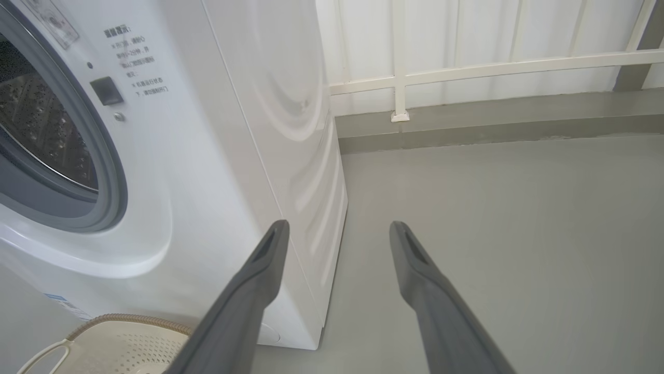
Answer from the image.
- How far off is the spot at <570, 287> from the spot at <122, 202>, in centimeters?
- It comes to 71.3 centimeters.
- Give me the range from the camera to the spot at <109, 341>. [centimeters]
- Approximately 42.7 centimeters.
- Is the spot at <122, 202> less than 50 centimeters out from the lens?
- Yep
